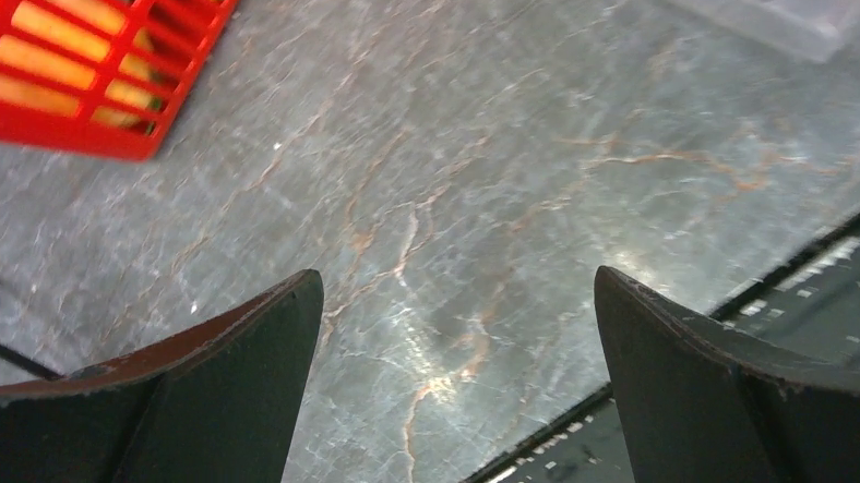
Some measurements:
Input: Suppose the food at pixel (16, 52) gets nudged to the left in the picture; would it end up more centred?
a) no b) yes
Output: a
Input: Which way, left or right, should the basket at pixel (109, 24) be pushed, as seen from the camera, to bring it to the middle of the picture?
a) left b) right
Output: b
